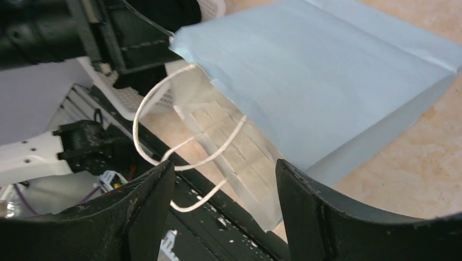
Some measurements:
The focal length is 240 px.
Would a move to the left bring the gripper in line with the pale blue bag located at (331, 72)? no
